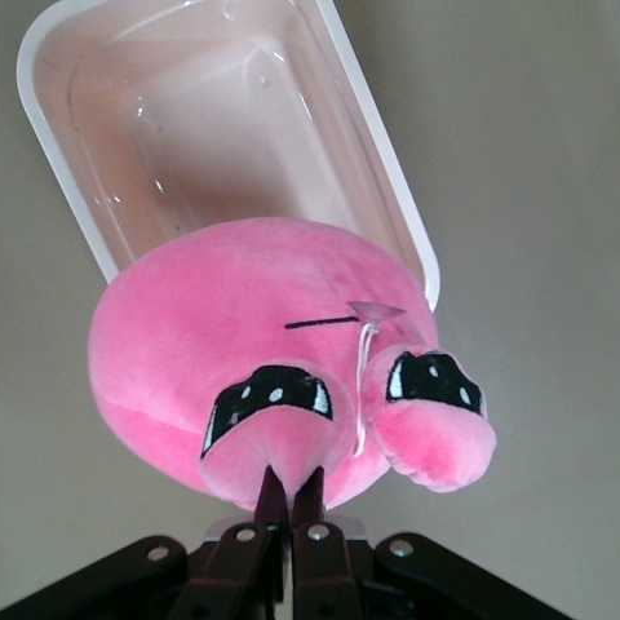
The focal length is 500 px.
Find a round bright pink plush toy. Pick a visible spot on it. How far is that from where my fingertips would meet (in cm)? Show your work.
Where the fingertips would meet: pixel (294, 494), depth ≈ 16.4 cm
Round bright pink plush toy: pixel (262, 342), depth ≈ 21.0 cm
Ahead = object depth - fingertip depth = 21.0 - 16.4 = 4.6 cm
Right of the fingertips ≈ -1.6 cm
Down from the fingertips ≈ -4.7 cm
Straight-line distance = √(ahead² + right² + down²) = √(4.6² + (-1.6)² + (-4.7)²) = 6.8 cm
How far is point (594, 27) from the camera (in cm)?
49.8
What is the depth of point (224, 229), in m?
0.252
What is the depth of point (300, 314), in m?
0.215
